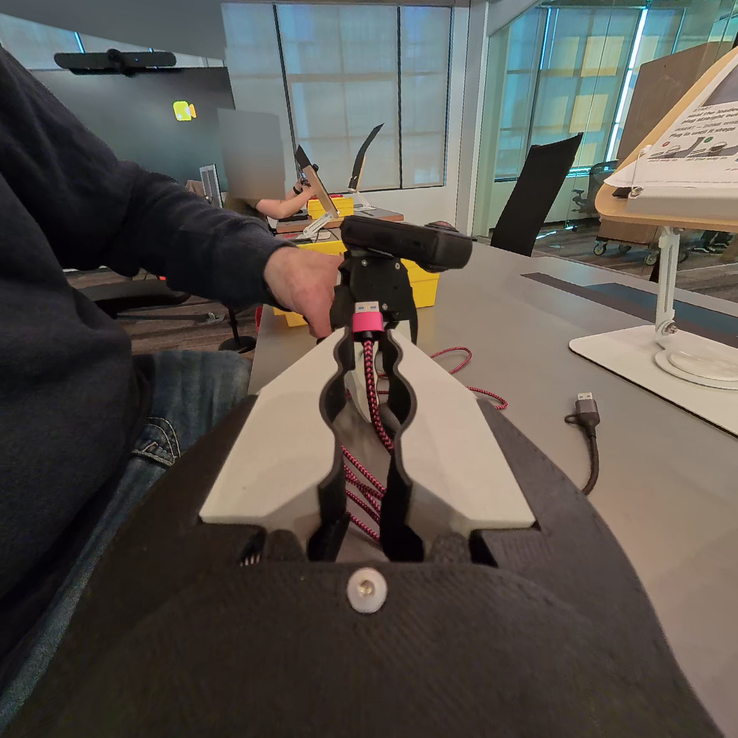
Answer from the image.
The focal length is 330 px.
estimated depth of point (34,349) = 21 cm
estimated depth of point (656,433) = 29 cm
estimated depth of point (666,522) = 21 cm
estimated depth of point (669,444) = 27 cm
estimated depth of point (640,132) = 299 cm
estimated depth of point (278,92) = 422 cm
